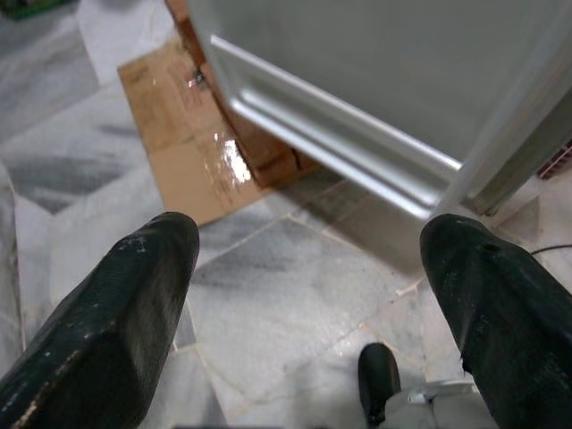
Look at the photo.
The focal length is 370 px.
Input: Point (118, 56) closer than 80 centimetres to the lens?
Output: No.
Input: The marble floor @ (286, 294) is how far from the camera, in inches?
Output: Close to 28.6 inches.
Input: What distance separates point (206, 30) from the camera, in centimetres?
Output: Around 43.5 centimetres.
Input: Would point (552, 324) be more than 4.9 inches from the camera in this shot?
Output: No.
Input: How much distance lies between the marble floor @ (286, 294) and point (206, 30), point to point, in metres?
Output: Best guess: 0.491 metres.
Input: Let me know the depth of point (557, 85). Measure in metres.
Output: Approximately 0.284 metres.
